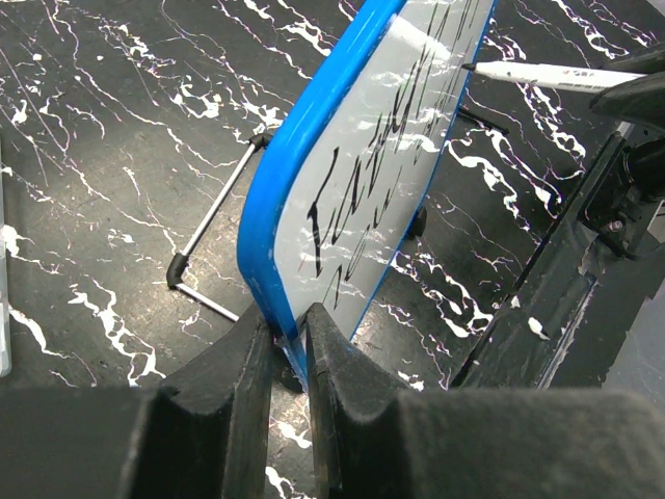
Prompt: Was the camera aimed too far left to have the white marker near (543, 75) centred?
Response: yes

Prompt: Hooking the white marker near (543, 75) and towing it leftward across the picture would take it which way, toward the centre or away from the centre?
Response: toward the centre

